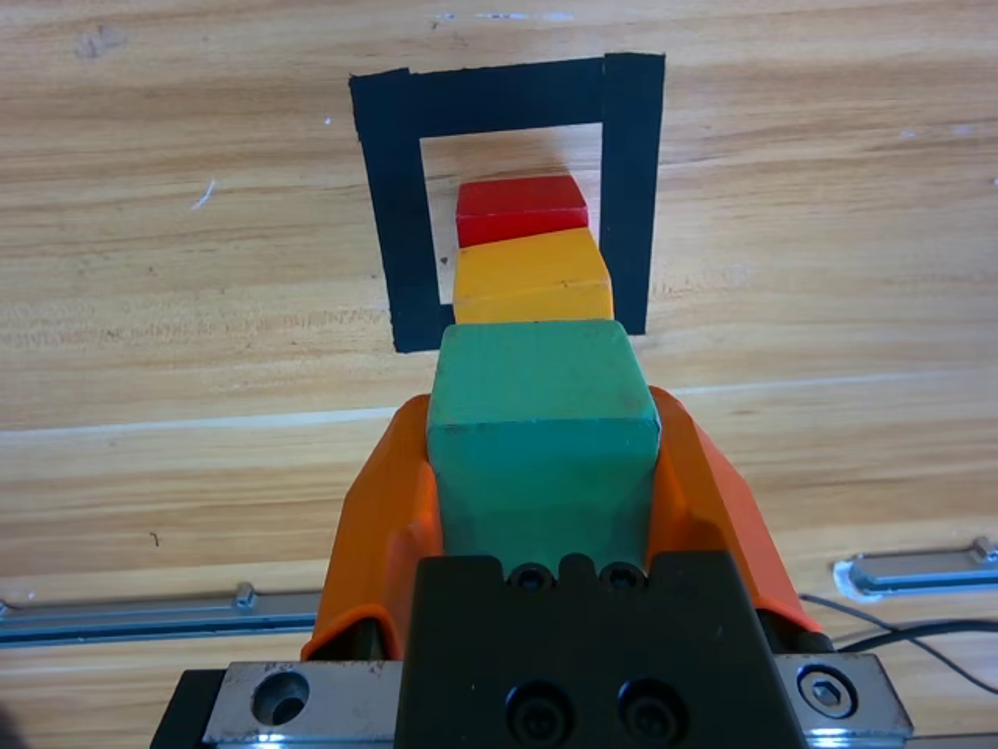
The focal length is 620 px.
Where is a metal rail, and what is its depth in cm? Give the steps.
Pixel: (914, 575)
Edge pixels: (914, 552), (918, 594)
Span in pixels = √((918 − 914)² + (594 − 552)²) = 42 px
Physical span ≈ 2.1 cm
Distance = focal length × physical span / span in pixels = 620 × 2.1 / 42 = 31.0 cm
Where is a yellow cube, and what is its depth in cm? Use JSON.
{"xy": [527, 280], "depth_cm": 15.9}
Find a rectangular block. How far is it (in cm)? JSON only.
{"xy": [523, 212], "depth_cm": 18.1}
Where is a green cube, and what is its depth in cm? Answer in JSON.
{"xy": [540, 428], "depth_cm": 10.9}
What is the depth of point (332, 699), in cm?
7.4
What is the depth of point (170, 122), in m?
0.204
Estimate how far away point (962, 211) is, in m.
0.225
